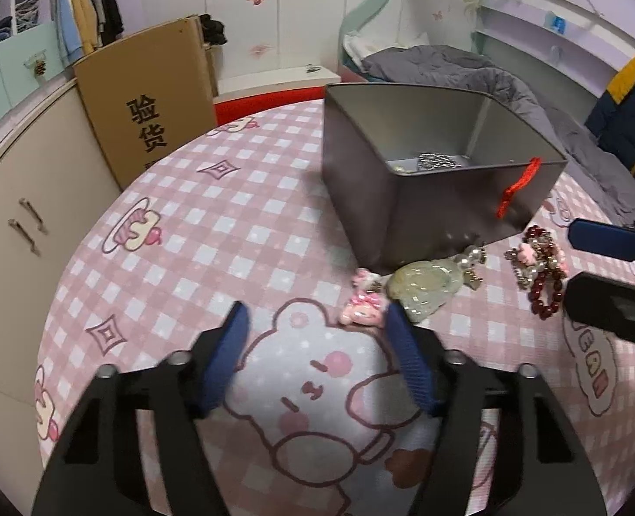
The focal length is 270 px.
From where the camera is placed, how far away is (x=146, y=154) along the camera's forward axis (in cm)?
79.4

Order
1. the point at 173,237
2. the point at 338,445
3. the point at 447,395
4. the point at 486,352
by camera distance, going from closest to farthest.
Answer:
the point at 447,395 < the point at 338,445 < the point at 486,352 < the point at 173,237

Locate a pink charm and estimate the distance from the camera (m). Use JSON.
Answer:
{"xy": [361, 306], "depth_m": 0.129}

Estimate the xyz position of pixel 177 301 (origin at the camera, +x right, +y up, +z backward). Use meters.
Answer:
(-0.075, -0.025, -0.129)

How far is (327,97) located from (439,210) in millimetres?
86

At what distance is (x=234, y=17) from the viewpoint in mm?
945

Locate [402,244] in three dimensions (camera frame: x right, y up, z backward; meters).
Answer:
(0.040, 0.006, -0.123)

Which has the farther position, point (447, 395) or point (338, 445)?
point (338, 445)

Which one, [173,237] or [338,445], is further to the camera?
[173,237]

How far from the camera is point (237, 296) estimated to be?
133mm

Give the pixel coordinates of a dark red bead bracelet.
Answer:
[542, 291]

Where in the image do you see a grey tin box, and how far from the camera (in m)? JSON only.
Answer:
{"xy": [438, 186], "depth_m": 0.096}

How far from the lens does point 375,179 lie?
0.100 m

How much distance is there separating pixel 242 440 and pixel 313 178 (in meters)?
0.167

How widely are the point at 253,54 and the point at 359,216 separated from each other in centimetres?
157.5

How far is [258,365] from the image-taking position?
113 millimetres

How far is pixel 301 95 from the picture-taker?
3.779 ft

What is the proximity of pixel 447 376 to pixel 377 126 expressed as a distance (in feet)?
0.541

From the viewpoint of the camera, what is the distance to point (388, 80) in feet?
3.433

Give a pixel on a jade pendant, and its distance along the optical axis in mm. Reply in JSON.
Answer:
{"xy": [423, 286], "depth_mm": 130}

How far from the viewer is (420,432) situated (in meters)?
0.094
